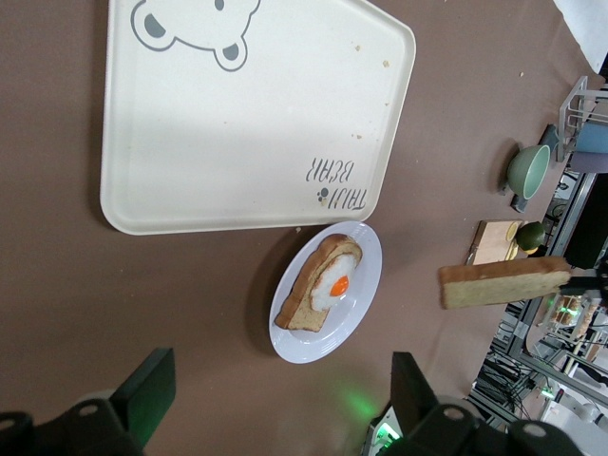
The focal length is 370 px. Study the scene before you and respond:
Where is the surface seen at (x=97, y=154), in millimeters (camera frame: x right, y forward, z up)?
(-168, 293, 62)

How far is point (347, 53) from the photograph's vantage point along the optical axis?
1.403ft

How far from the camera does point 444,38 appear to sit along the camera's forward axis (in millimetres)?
547

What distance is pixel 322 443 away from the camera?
0.732 m

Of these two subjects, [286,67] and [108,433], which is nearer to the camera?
[108,433]

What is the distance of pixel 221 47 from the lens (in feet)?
1.077

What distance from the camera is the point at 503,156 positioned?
85.6cm

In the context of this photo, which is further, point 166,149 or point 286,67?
point 286,67

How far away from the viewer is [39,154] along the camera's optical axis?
0.878 feet

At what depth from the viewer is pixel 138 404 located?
0.392 feet

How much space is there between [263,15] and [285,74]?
58 mm

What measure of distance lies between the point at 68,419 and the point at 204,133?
0.285 metres

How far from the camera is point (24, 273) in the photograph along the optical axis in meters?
0.287

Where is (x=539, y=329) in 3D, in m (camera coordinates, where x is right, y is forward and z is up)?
(1.241, 1.952, -0.518)

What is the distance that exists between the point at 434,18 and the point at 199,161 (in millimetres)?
402

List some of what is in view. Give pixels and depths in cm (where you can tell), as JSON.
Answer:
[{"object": "held slice", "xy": [503, 282]}, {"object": "plate", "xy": [334, 337], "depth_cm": 57.3}]

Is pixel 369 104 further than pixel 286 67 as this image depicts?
Yes

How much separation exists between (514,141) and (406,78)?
511mm
